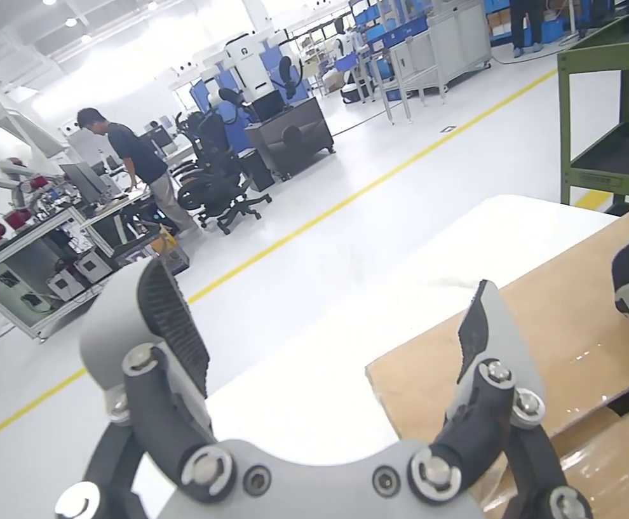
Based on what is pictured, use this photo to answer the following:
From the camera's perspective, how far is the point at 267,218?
303.4cm

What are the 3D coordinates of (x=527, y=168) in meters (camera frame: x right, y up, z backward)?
(1.334, 0.573, -1.833)

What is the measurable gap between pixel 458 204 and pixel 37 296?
3787mm

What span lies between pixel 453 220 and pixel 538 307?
1.65 meters

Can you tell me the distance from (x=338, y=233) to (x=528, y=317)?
1.97m

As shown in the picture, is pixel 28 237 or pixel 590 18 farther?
pixel 590 18

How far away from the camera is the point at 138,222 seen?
9.691 feet

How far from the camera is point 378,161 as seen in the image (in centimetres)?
299.5

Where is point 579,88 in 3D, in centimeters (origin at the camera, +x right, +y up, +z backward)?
(230.2, 149.4, -243.9)

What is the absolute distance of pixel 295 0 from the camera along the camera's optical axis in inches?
267.41

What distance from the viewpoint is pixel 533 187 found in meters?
1.67

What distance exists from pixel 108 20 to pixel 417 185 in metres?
8.12

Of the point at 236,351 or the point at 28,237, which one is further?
the point at 28,237

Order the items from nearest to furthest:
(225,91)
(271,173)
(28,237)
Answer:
(28,237) < (225,91) < (271,173)

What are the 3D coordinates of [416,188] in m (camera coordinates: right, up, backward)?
(0.751, 0.519, -2.219)

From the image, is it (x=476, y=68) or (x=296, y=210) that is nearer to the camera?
(x=296, y=210)

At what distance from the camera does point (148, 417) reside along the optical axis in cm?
6.9

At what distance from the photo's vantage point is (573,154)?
1754 mm

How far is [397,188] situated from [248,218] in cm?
161.1

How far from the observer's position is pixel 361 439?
1.232 feet

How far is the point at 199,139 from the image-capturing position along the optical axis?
279.0 centimetres

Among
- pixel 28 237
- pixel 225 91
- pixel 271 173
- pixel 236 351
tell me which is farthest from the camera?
pixel 271 173

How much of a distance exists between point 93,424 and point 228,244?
1.70 m
